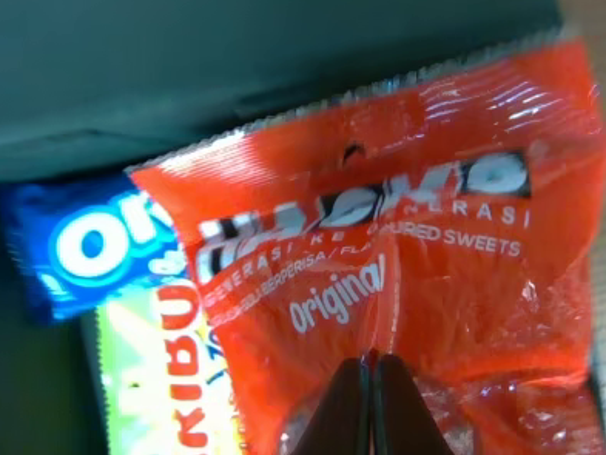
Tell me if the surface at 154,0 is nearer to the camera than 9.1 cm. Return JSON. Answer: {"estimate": false}
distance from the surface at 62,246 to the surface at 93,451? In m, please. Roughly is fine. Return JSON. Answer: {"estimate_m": 0.10}
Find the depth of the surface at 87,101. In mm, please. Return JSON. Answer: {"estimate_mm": 133}
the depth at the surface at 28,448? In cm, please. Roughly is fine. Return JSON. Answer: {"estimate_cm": 20}
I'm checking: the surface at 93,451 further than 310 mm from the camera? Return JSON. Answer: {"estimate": false}
